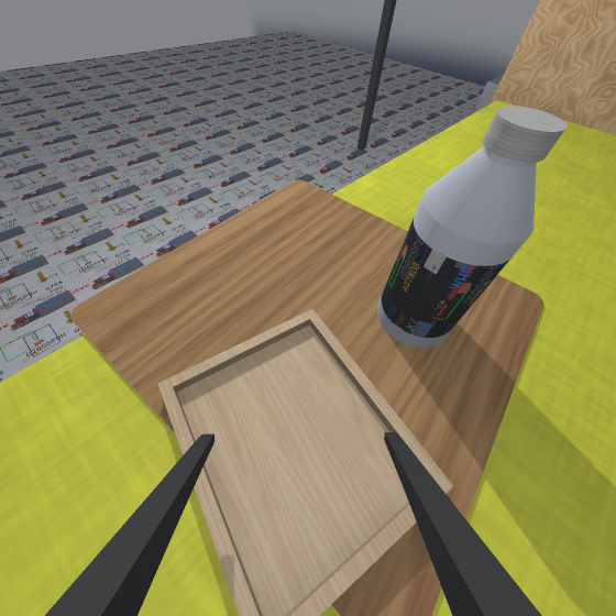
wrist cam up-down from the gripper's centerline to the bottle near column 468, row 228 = 10.5 cm up
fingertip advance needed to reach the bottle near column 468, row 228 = 2.2 cm
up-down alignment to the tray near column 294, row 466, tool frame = 3.7 cm down
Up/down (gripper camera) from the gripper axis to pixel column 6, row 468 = down
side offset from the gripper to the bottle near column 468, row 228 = 8.9 cm right
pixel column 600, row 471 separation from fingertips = 20.9 cm
